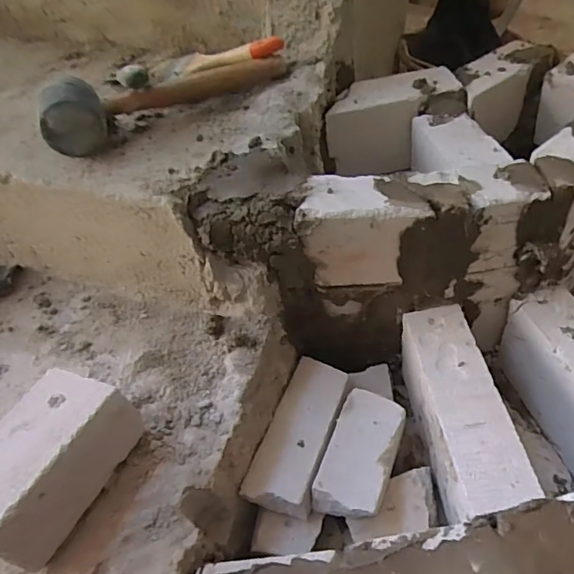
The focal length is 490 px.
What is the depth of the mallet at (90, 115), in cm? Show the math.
Opposite edges: (37, 98), (285, 75)
True size ≈ 30.4 cm
Apparent size = √((285 - 37)² + (98 - 75)²) = 249 px
Depth = focal length × true size / apparent size = 490 × 30.4 / 249 = 59.8 cm
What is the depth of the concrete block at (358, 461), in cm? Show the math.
Opposite edges: (379, 395), (339, 516)
True size ≈ 15.1 cm
Apparent size = √((379 - 339)² + (516 - 395)²) = 127 px
Depth = focal length × true size / apparent size = 490 × 15.1 / 127 = 58.3 cm
